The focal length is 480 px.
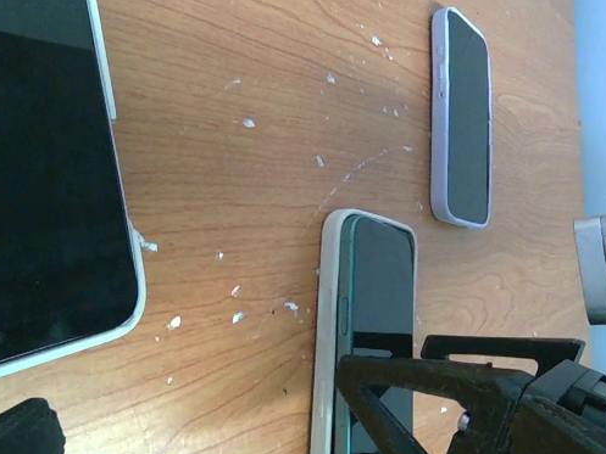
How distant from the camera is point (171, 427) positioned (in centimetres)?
17.0

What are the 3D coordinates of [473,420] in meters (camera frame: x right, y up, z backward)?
(0.055, -0.063, -0.153)

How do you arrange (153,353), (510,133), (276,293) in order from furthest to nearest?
(510,133) > (276,293) > (153,353)

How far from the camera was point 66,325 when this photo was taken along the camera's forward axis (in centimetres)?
13.2

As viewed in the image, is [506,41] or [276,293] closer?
[276,293]

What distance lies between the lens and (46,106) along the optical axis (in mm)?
134

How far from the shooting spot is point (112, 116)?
5.89 inches

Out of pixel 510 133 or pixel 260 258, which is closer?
pixel 260 258

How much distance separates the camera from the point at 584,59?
688 mm

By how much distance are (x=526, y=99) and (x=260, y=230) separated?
39.7 cm

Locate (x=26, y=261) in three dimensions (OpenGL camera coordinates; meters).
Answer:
(-0.076, -0.009, -0.126)

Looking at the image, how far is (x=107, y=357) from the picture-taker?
0.505 feet

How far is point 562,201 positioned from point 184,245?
21.03 inches

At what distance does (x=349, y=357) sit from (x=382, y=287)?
0.058 metres

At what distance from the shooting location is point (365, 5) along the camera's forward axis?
284 mm

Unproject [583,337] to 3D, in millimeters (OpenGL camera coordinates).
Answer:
(364, -145, -627)

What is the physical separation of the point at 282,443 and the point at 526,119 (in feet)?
1.374

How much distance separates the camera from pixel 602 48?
67.6 cm

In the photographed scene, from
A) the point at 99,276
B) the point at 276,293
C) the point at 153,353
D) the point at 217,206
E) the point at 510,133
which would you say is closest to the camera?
the point at 99,276

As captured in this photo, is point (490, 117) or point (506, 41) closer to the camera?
point (490, 117)

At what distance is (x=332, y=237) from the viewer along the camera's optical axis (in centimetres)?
23.4

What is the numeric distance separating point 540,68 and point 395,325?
16.28 inches

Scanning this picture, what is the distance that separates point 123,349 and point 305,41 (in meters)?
0.170
